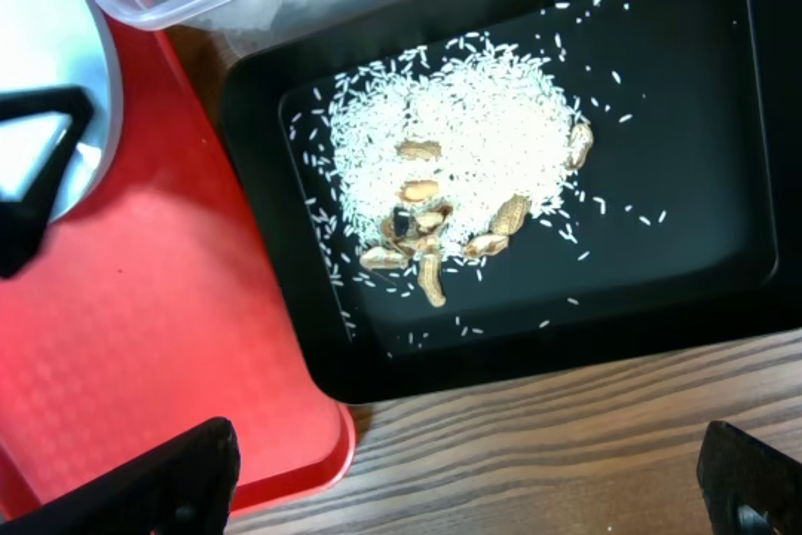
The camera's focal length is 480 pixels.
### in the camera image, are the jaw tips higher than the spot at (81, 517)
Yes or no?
Yes

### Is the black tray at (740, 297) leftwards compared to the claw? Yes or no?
No

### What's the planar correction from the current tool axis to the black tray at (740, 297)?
Right by 14.6 cm and down by 5.2 cm

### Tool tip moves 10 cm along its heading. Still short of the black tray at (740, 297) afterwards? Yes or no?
Yes

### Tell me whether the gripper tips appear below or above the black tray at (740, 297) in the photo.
Below

